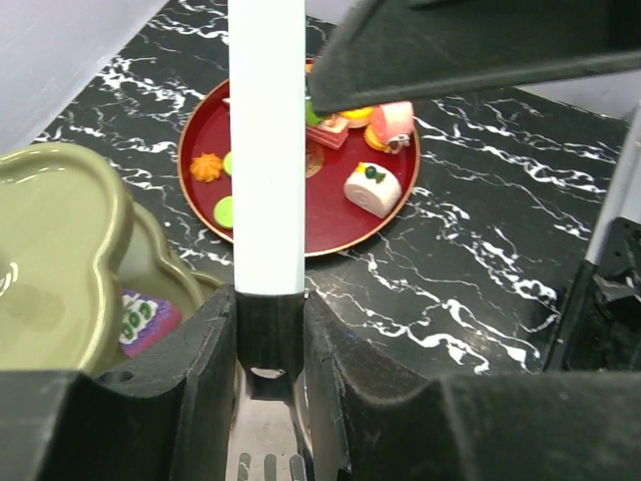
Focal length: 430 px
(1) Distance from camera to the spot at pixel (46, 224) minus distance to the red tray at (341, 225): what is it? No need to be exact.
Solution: About -11 inches
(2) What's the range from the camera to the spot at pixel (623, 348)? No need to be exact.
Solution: About 18 inches
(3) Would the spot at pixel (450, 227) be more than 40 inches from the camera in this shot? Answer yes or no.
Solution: No
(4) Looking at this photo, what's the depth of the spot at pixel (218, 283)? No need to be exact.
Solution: About 19 inches
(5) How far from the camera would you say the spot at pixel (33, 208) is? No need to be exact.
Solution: About 10 inches
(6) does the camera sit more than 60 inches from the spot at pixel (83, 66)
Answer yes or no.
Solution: No
